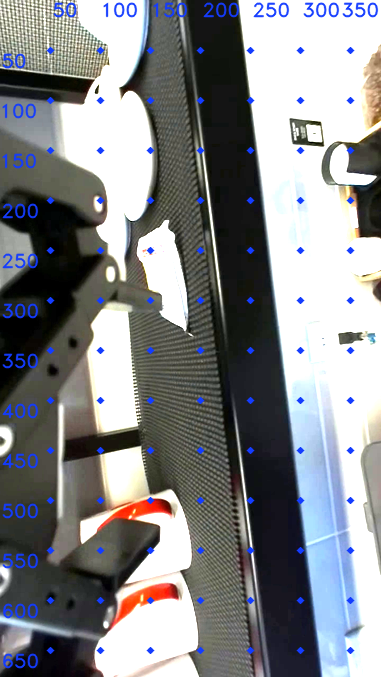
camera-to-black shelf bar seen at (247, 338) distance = 289 millimeters
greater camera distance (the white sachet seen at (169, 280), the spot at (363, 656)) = the spot at (363, 656)
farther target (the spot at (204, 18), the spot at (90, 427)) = the spot at (90, 427)
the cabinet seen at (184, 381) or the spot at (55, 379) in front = the spot at (55, 379)
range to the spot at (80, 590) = 94 millimeters
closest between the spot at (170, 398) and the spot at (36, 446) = the spot at (36, 446)
